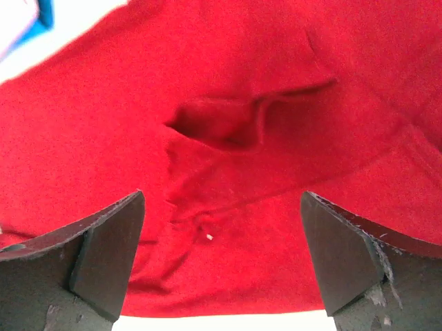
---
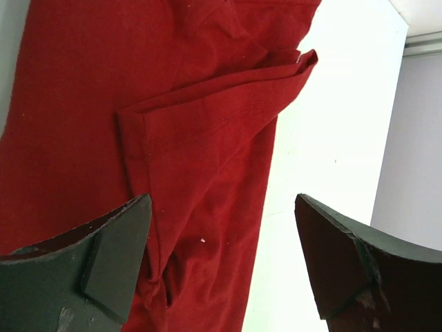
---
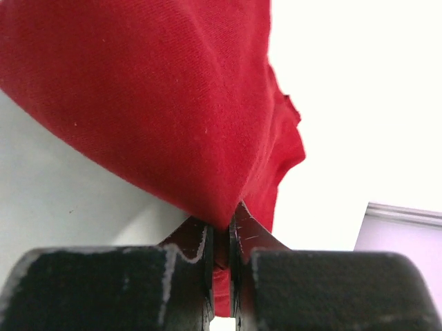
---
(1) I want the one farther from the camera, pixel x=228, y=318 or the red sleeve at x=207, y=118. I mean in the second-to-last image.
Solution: pixel x=228, y=318
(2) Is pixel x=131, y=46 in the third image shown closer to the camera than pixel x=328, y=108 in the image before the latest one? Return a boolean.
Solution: True
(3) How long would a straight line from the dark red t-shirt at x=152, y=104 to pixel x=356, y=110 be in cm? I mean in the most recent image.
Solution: 50.9
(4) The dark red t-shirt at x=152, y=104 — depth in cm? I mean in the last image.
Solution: 10.5
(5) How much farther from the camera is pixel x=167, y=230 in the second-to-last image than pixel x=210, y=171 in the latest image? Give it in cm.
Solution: 7.2
